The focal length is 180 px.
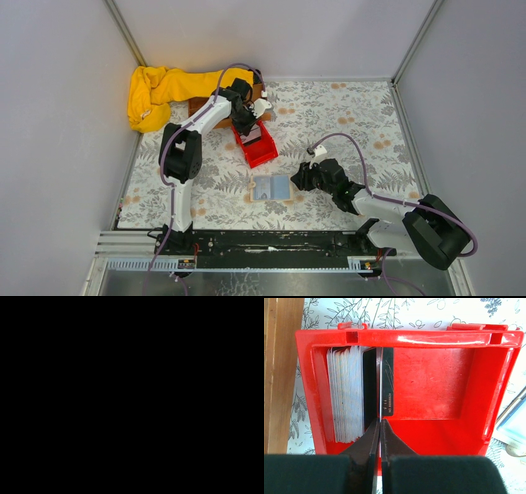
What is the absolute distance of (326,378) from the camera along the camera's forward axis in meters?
0.13

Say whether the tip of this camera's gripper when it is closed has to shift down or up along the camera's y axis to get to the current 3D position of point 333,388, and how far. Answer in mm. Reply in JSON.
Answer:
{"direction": "up", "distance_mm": 26}

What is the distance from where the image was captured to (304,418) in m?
0.21

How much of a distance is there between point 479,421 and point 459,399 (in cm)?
3.7

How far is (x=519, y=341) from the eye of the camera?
118 millimetres

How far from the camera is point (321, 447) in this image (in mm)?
136

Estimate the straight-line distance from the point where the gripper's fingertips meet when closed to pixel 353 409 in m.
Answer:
0.03

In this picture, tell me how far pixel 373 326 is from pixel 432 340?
0.09 m

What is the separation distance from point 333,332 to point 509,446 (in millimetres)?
272

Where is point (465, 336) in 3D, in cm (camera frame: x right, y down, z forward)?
(4.3, -3.6, 11.0)

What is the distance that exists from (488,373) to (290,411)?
0.22 m

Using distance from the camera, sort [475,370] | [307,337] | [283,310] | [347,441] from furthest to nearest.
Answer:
[475,370] → [347,441] → [283,310] → [307,337]

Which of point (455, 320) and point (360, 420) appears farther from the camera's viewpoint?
point (455, 320)

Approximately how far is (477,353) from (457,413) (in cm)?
7.5

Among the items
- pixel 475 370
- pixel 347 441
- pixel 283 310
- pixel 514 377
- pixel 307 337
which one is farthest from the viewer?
pixel 514 377

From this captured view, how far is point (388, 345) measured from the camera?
0.11 metres

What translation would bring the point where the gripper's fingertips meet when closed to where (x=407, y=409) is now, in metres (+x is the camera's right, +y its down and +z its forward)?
(0.028, -0.004, 0.066)

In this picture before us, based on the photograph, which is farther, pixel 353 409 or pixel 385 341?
pixel 353 409

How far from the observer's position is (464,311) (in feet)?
0.59

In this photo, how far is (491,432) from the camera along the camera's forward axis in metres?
0.18

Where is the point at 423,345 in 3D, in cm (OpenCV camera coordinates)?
(1.7, -3.2, 11.0)

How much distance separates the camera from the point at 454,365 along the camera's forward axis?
0.650 ft

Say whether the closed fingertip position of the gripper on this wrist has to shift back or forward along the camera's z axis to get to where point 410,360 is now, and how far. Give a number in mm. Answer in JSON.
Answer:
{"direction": "forward", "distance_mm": 43}

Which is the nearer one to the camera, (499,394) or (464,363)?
(499,394)

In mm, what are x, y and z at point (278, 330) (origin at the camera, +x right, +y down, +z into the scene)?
(-91, -51, 131)

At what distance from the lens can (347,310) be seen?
0.551ft

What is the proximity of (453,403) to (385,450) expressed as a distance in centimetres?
15.9
